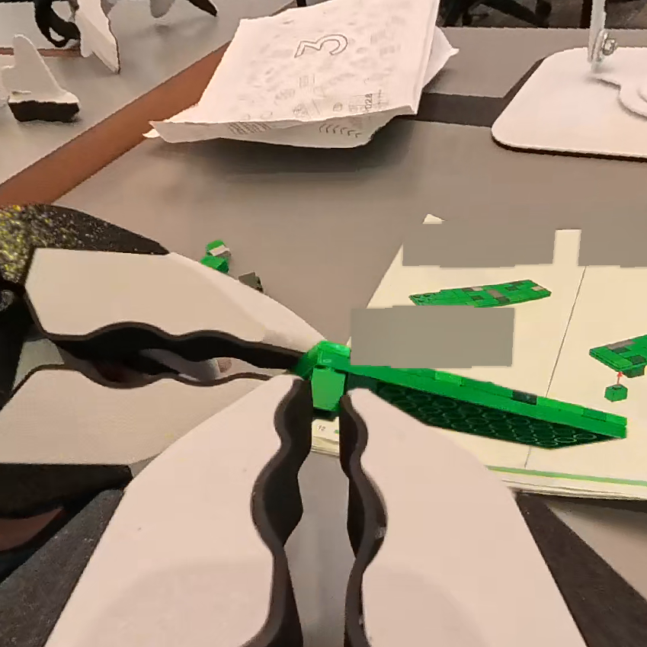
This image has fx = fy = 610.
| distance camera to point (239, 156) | 51.0 cm |
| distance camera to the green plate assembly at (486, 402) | 16.3 cm |
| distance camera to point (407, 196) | 41.9 cm |
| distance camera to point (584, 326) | 28.5 cm |
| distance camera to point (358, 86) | 45.2 cm |
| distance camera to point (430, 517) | 8.6 cm |
